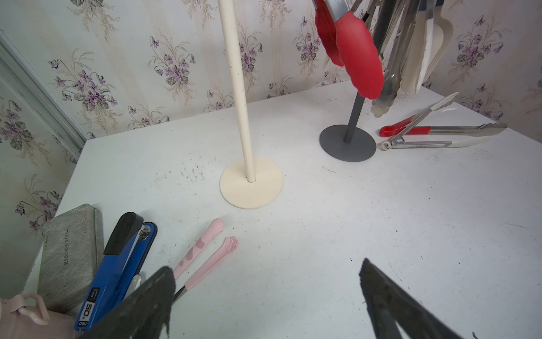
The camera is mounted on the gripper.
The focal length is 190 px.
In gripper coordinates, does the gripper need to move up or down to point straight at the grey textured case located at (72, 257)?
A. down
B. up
A
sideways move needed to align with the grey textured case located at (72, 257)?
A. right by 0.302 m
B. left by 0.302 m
B
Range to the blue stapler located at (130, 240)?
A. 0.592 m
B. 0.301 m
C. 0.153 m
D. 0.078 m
B
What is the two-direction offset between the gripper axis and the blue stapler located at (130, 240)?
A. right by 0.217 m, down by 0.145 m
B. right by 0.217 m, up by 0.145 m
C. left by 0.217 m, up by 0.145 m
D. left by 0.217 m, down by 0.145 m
D
